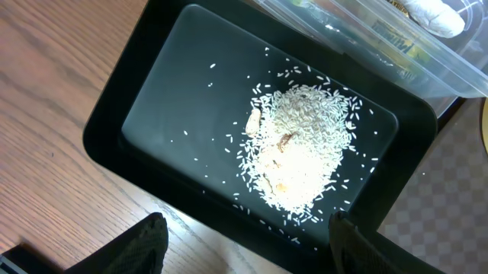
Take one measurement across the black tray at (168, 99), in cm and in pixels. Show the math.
True size ≈ 27.2 cm
Edges: (122, 54), (391, 205)
Size in pixels = √((391 − 122)² + (205 − 54)²) = 308 px
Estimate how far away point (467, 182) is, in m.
0.245
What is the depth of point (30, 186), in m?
0.270
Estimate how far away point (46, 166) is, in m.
0.268
